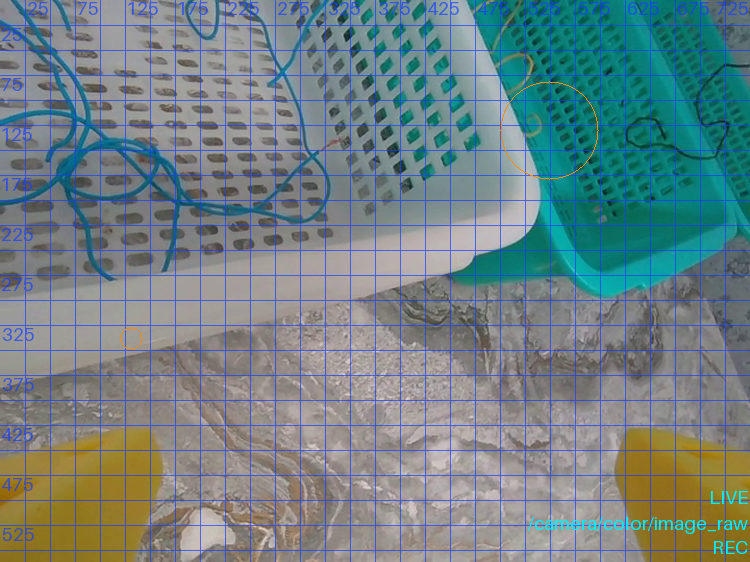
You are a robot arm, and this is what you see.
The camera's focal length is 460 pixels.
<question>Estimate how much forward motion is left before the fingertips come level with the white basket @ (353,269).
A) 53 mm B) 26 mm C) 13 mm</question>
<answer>A</answer>
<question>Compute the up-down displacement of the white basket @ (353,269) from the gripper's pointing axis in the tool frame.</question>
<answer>up by 17 mm</answer>
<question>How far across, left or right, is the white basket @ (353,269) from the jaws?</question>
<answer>left by 10 mm</answer>
